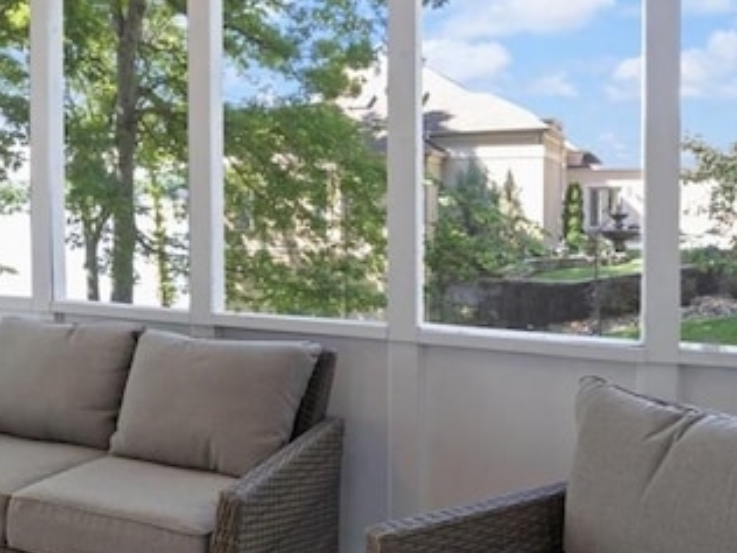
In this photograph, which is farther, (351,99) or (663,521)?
(351,99)

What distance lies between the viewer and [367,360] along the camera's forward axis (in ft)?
9.58

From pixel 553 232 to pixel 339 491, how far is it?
3.62ft

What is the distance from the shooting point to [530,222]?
2.79 meters

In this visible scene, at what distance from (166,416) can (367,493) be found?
31.9 inches

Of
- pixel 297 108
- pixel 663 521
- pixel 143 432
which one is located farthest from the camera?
pixel 297 108

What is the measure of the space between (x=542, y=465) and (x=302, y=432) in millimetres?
785

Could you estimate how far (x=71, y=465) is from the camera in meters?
2.47

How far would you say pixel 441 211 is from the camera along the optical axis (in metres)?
2.86

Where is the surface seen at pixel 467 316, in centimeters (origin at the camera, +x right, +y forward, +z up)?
(33, 284, -13)

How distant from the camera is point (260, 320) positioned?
3.05m

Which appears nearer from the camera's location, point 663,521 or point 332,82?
point 663,521

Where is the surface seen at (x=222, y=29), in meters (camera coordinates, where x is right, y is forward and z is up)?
(-0.58, 3.07, 0.98)

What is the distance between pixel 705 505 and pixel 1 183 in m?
3.12

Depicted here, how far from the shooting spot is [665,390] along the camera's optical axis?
2.59m

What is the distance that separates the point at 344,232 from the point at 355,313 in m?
0.30

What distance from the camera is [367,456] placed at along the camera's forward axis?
2928mm

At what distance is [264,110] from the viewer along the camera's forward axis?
307 cm

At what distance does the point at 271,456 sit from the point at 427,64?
4.65 ft

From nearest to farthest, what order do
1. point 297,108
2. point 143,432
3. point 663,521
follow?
1. point 663,521
2. point 143,432
3. point 297,108

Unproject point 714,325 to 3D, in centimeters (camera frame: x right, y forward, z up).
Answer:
(101, 257, -14)

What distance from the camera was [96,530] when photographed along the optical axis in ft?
6.89

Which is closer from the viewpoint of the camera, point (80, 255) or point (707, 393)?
point (707, 393)
